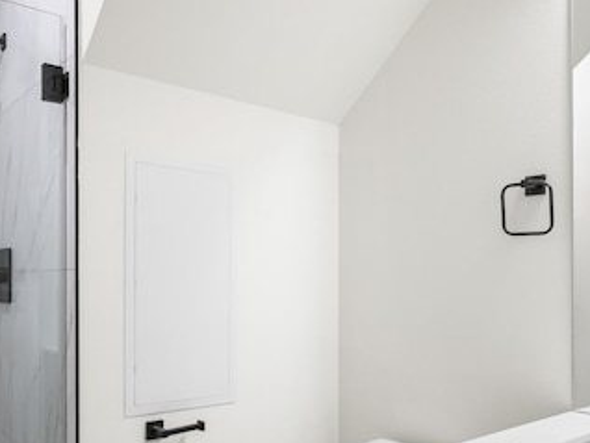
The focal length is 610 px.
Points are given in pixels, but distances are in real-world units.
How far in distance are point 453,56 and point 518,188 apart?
51 centimetres

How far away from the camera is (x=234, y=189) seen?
210 centimetres

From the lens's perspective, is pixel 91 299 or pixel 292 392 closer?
pixel 91 299

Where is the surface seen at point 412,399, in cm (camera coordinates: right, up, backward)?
(41, -62, -209)

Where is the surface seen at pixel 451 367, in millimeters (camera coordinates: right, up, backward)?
(511, -486, -1991)

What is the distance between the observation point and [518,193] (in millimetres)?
1874

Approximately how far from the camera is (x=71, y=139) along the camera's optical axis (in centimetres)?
178

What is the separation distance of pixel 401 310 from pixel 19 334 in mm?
1295

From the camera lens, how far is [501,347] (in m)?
1.87

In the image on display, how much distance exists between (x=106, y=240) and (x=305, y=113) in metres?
0.93

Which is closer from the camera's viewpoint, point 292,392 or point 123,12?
point 123,12

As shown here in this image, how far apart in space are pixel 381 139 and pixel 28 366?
1.45 m

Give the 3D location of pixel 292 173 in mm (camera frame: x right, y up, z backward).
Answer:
(-16, 173, -2284)

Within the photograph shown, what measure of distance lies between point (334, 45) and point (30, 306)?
133cm

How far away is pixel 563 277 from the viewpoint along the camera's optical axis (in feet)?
5.77

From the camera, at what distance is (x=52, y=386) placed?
1761 mm

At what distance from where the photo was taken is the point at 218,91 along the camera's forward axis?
2078 mm

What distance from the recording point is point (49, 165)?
1855 millimetres

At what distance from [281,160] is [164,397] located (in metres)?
0.95

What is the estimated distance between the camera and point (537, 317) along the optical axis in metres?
1.80

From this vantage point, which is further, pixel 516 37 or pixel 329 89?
pixel 329 89
